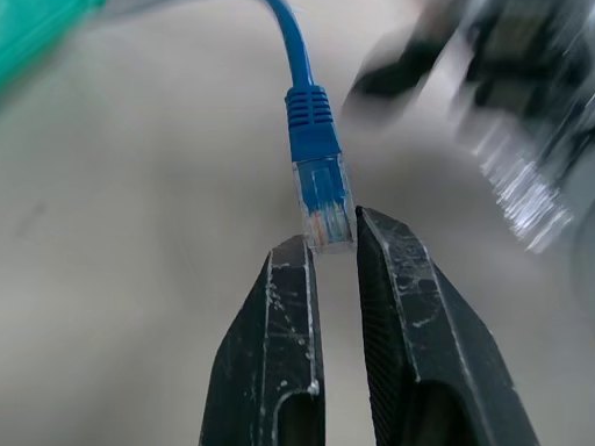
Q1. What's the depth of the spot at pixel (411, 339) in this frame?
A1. 6 cm.

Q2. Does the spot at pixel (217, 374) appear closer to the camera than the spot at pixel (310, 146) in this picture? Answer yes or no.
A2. Yes.

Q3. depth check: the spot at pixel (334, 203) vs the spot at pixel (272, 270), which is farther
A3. The spot at pixel (334, 203).

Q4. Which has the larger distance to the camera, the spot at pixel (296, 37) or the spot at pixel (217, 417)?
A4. The spot at pixel (296, 37).

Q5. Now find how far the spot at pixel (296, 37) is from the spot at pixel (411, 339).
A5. 11 cm.

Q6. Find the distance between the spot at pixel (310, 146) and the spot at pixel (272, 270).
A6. 4 cm.

